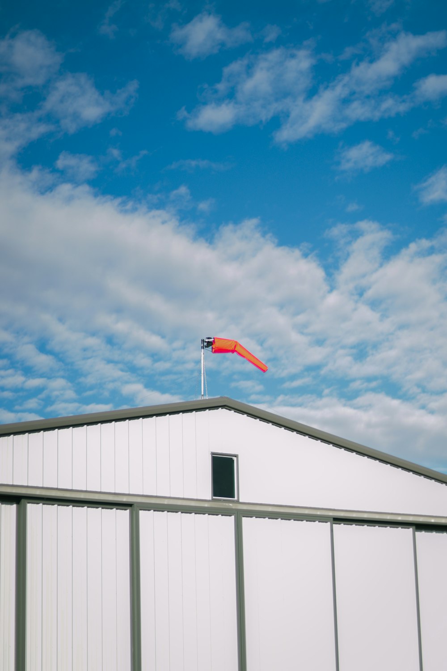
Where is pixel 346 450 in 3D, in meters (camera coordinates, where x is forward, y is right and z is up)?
(18.58, 2.86, -2.66)

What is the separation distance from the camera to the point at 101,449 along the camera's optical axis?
1518cm

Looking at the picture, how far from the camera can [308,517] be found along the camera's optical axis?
17578mm

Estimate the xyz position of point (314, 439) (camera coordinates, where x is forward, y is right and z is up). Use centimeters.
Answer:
(1822, 207, -236)

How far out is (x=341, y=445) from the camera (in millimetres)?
18484

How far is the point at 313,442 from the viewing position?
18.2 m

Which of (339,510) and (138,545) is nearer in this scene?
(138,545)

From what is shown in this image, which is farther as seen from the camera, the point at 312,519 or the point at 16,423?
the point at 312,519

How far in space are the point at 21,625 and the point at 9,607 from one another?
0.36 m

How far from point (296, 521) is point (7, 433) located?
6.73 meters

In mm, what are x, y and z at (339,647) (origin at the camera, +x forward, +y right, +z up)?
(17203, 2501, -6705)

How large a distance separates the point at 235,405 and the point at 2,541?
5.72 meters

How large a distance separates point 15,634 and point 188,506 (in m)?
4.07

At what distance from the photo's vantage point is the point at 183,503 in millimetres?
15891

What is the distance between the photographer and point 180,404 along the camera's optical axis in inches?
645

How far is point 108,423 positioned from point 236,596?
173 inches

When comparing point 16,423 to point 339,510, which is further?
point 339,510

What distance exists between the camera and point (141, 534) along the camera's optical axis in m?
15.3

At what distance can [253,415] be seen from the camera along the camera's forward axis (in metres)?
17.5

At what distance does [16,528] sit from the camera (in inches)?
548

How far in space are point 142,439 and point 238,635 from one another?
435cm
